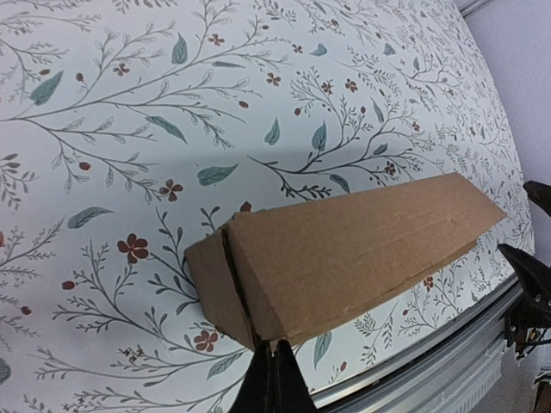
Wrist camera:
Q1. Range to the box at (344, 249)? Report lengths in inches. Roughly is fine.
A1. 4 in.

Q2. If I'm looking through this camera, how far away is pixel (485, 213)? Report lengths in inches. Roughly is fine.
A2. 6 in.

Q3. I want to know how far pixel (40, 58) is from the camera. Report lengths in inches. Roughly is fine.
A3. 6 in.

